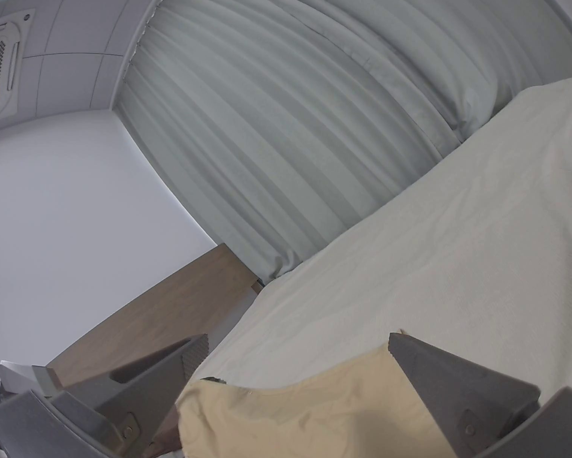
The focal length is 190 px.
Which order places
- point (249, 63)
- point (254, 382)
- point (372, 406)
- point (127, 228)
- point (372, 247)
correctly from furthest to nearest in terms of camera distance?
1. point (127, 228)
2. point (249, 63)
3. point (372, 247)
4. point (254, 382)
5. point (372, 406)

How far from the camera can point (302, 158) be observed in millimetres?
1015

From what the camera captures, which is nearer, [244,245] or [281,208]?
[281,208]

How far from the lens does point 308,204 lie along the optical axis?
3.608ft

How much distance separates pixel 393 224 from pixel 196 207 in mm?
1320

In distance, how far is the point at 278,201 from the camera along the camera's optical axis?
1195mm

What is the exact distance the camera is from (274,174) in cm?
110.4

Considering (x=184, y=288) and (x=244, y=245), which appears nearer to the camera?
(x=184, y=288)

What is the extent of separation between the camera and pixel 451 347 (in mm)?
137

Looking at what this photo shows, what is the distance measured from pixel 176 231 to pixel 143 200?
372 mm

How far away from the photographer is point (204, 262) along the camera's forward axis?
125.9 centimetres

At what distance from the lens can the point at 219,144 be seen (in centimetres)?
121.0

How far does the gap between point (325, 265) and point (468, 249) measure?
0.591m

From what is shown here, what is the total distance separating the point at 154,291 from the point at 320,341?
1.010m

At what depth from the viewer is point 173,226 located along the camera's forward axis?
4.459 ft

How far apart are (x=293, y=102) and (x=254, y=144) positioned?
0.325 m

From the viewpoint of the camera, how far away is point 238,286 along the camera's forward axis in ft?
4.263

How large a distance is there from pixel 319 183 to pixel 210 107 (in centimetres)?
85.9

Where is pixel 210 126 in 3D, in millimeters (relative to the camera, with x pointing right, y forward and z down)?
(-506, 1171, -679)

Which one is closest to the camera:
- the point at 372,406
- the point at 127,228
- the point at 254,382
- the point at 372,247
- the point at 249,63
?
the point at 372,406

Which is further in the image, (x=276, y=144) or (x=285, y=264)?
(x=285, y=264)

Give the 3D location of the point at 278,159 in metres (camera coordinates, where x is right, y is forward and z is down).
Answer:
(-0.048, 1.084, -0.395)

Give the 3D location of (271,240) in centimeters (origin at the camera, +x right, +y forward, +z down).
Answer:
(-9.6, 129.3, 7.6)
